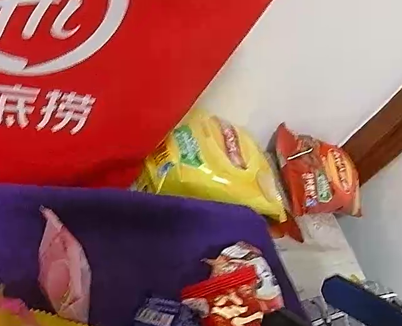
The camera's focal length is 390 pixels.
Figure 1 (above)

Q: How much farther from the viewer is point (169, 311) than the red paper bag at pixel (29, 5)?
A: 79 millimetres
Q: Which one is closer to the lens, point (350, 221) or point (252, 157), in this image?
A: Point (252, 157)
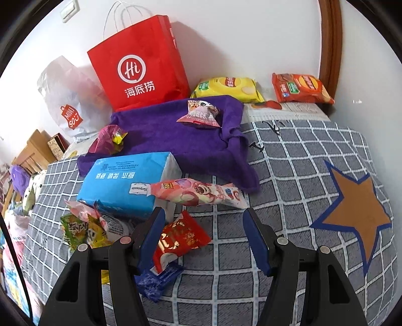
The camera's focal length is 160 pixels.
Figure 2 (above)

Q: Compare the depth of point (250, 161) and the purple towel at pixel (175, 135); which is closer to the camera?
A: Point (250, 161)
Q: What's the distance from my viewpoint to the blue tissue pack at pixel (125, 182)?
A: 175 millimetres
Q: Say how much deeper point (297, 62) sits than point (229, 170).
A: 125 millimetres
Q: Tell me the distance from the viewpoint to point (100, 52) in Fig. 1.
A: 194 millimetres
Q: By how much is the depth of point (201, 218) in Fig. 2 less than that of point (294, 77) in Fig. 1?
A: 272 millimetres
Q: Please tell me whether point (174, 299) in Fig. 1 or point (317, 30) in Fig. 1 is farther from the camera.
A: Point (317, 30) in Fig. 1
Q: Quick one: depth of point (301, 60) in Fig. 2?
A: 322 millimetres
